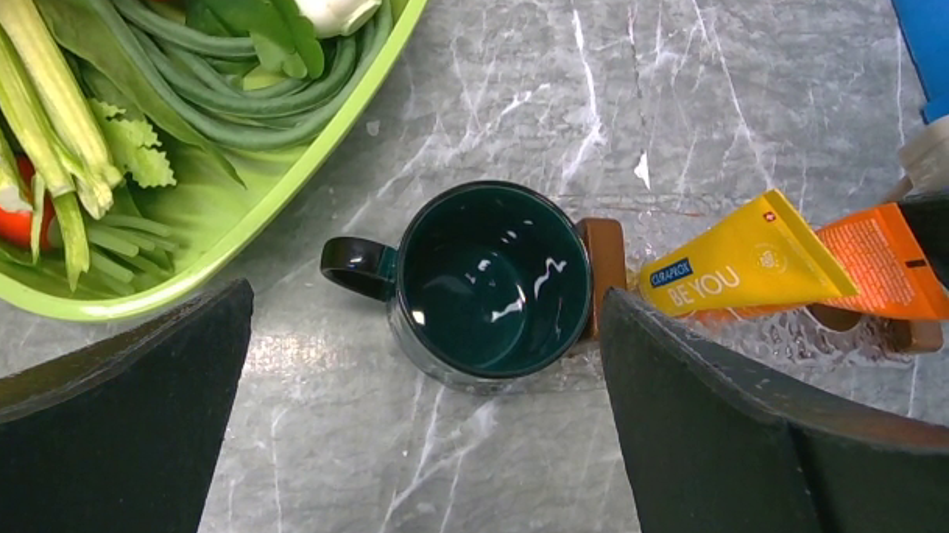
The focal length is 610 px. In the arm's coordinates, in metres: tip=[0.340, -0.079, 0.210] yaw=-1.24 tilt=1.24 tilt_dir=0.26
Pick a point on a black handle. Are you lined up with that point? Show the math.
Black handle: at (359, 265)
Where the gripper would land if lowered vertically: (368, 382)
Error right in the image: about -0.012 m
Error up in the image: about 0.043 m
Image right, in the arm's axes = (cos(yaw), sin(yaw)) = (cos(-1.24), sin(-1.24)) = (0.325, -0.946)
Image up, in the arm's axes = (-sin(yaw), cos(yaw)) = (0.946, 0.325)
Move = error right * image right + error up * image up = -0.012 * (0.325, -0.946) + 0.043 * (0.946, 0.325) = (0.037, 0.025) m
Target = tip + move = (0.340, -0.079) + (0.037, 0.025) = (0.377, -0.054) m
Length of the move = sqrt(0.037^2 + 0.025^2) = 0.045 m
Lined up (within 0.02 m)? 0.045 >= 0.02, so no
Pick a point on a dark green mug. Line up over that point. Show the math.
Dark green mug: at (483, 285)
Where the gripper would land if lowered vertically: (368, 382)
Error right in the image: about 0.061 m
Error up in the image: about 0.053 m
Image right, in the arm's axes = (cos(yaw), sin(yaw)) = (cos(-1.24), sin(-1.24)) = (0.325, -0.946)
Image up, in the arm's axes = (-sin(yaw), cos(yaw)) = (0.946, 0.325)
Move = error right * image right + error up * image up = 0.061 * (0.325, -0.946) + 0.053 * (0.946, 0.325) = (0.070, -0.040) m
Target = tip + move = (0.340, -0.079) + (0.070, -0.040) = (0.410, -0.119) m
Length of the move = sqrt(0.070^2 + (-0.040)^2) = 0.081 m
Lined up before the move (within 0.02 m)? 0.081 >= 0.02, so no
